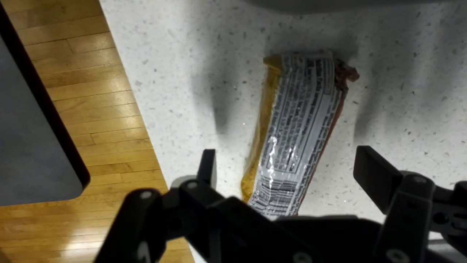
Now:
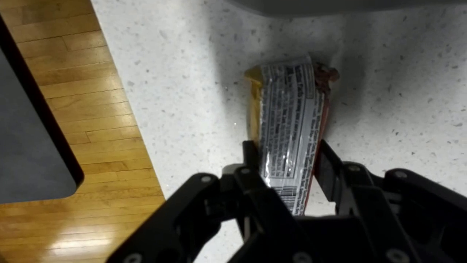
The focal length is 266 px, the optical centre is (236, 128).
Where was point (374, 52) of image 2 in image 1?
[386, 49]
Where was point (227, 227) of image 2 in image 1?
hidden
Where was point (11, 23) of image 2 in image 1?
[16, 26]
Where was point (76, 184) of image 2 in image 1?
[82, 186]
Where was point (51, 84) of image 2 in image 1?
[56, 87]
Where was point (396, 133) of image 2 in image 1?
[408, 133]
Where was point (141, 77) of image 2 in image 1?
[149, 77]
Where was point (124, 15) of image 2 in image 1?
[132, 14]
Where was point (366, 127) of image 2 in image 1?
[377, 126]
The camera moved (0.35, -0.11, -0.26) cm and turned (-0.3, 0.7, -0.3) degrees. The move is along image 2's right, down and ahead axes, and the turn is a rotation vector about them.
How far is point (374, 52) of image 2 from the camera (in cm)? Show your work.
In image 1: (386, 49)
Lens distortion: small
Without the rotation = (386, 49) rotated by (0.3, -0.7, 0.3) degrees = (382, 49)
Parallax in x = 382 - 374 = 8 px, too small to triangulate
Estimated depth ≈ 15.1 cm
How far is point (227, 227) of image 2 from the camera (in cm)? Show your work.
In image 1: hidden, so can't triangulate
Estimated depth ≈ 22.5 cm
